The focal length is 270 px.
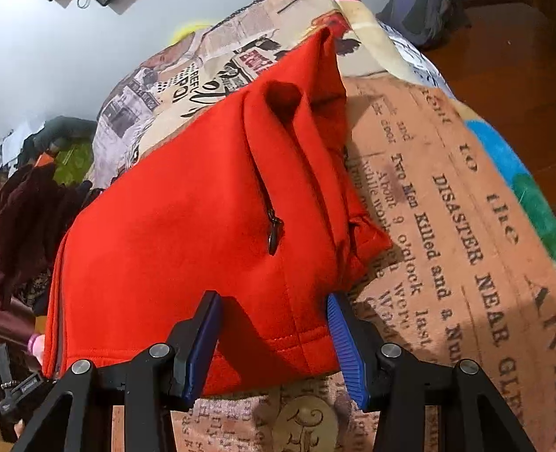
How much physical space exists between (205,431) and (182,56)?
2.528 feet

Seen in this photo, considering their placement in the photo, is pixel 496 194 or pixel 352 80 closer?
pixel 496 194

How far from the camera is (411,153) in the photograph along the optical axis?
165 mm

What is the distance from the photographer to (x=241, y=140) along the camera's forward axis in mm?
138

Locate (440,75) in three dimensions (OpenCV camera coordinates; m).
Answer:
(0.335, -0.310, 0.421)

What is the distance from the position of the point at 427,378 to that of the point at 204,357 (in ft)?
0.229

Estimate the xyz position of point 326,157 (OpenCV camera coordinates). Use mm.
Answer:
(25, -36, 136)

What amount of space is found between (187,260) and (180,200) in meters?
0.036

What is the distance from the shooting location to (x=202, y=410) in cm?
11.8

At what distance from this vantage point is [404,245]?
0.138 meters

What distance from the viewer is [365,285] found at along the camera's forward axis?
0.137 m

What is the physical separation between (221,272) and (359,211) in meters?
0.073

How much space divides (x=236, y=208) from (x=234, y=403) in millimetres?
99

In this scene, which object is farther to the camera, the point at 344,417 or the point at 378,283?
the point at 378,283

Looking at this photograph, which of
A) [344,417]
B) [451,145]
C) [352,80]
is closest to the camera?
[344,417]

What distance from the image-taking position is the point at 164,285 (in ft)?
0.417

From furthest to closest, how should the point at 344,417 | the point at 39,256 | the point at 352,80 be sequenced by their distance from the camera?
the point at 39,256, the point at 352,80, the point at 344,417

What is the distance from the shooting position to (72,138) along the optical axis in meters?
1.291

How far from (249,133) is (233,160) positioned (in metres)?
0.018

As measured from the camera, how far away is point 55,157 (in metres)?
1.191

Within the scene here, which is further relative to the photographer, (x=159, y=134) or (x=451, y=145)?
(x=159, y=134)

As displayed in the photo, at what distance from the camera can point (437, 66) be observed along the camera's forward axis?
0.861m

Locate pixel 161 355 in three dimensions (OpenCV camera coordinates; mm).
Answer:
(-34, 38, 68)
